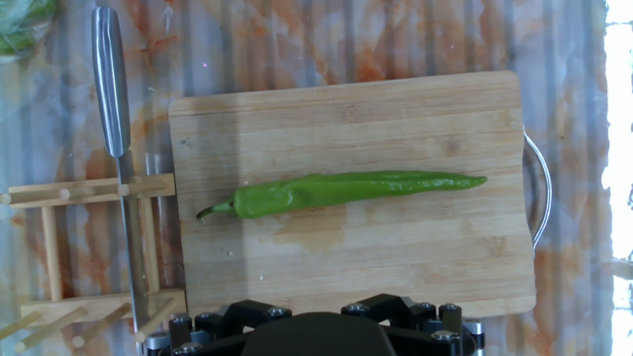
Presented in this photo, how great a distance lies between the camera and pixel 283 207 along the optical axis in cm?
40.3

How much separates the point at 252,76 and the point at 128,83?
0.122 meters

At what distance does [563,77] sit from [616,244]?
18.0 cm

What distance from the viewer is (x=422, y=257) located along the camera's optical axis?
43.6cm

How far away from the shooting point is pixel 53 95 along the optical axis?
441 mm

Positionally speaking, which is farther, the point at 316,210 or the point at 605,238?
the point at 605,238

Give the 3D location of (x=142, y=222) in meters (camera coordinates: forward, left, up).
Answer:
(0.437, 0.173, -0.037)

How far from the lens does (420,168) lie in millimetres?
434

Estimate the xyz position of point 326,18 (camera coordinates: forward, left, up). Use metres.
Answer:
(0.446, -0.006, 0.165)

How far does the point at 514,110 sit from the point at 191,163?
31.7 cm

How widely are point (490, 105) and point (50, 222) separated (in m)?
0.443

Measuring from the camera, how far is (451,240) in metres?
0.437

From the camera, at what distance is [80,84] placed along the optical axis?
1.448 ft

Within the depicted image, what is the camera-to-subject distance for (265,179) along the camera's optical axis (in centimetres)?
43.0

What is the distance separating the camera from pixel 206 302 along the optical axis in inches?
17.06

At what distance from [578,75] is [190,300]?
446 mm

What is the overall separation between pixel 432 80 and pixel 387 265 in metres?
0.185

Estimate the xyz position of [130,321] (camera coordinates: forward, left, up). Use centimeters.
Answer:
(44.8, 19.0, -13.7)

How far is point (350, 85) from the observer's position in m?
0.432
